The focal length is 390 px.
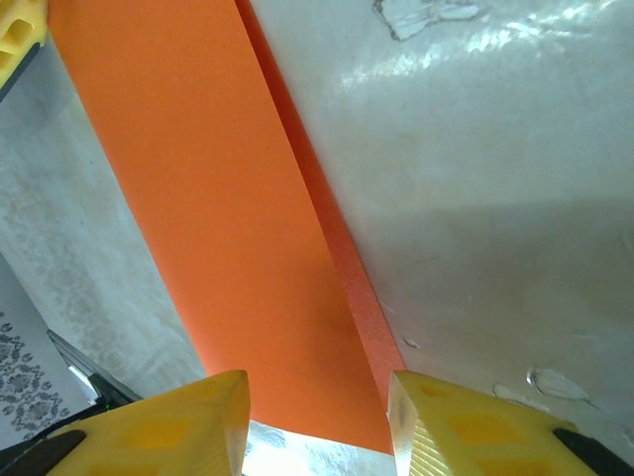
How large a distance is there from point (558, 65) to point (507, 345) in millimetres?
52

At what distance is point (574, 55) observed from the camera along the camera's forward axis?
0.051 meters

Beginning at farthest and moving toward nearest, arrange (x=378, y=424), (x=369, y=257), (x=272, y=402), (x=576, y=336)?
(x=272, y=402) → (x=378, y=424) → (x=369, y=257) → (x=576, y=336)

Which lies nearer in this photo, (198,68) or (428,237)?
(428,237)

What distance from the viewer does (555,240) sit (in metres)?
0.063

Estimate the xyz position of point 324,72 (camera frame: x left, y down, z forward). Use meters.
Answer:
(-0.001, -0.033, 0.076)

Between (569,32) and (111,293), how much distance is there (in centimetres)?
27.7

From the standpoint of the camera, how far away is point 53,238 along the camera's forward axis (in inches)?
11.72

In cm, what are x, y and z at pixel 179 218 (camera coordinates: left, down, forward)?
(4.9, -0.8, 14.0)

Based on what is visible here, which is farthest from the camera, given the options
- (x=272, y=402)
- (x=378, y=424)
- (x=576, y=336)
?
(x=272, y=402)

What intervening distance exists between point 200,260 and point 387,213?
8.4 cm

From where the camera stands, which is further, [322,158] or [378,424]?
[378,424]

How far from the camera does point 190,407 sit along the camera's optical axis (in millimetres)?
72

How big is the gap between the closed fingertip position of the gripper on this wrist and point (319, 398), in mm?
41

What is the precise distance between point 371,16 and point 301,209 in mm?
45

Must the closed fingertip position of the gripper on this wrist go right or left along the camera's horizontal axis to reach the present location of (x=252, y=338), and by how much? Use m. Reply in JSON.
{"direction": "left", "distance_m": 0.024}

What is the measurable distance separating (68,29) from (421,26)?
5.11 inches

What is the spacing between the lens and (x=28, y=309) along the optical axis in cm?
61.7

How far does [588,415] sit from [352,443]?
0.077 meters

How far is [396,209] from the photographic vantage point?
0.080 meters

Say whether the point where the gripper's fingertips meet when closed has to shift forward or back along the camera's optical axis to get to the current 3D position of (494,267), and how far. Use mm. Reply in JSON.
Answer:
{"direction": "back", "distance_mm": 21}

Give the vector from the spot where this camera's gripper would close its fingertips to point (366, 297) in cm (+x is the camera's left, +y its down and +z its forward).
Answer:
(-1.2, -2.1, 0.4)

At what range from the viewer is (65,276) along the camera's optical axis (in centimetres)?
33.2

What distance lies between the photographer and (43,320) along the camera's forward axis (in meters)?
0.635

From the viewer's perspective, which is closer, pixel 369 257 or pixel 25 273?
pixel 369 257

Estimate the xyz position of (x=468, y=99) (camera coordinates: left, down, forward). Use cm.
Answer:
(-2.4, -2.3, 6.2)

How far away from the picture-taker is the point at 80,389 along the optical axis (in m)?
0.680
